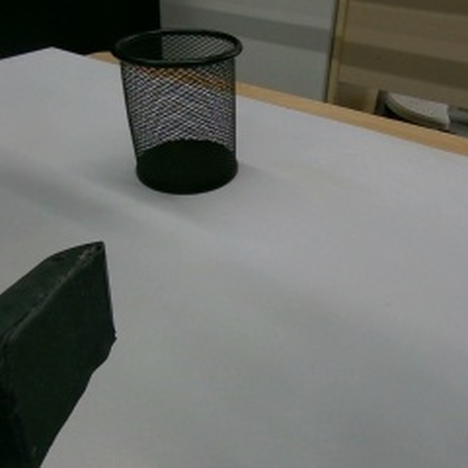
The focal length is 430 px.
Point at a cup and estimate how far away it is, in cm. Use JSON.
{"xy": [190, 88], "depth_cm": 27.6}
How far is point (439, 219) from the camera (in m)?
0.304
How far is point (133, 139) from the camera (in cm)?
31.6
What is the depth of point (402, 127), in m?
0.489
